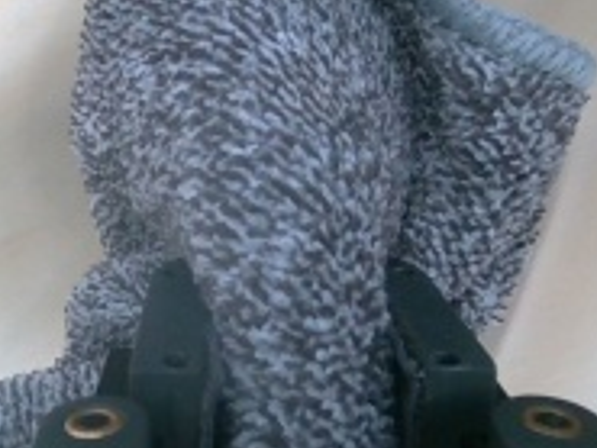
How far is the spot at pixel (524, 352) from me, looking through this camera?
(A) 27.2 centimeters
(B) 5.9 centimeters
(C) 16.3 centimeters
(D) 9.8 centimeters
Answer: C
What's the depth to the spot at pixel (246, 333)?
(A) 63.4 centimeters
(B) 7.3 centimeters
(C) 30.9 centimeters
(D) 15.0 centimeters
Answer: B
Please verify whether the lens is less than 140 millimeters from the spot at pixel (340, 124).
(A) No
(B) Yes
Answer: B
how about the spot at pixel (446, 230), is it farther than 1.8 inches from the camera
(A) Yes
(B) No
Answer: A
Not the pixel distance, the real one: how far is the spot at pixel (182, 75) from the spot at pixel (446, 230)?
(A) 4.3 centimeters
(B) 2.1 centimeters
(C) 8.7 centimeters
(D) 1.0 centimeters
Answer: A
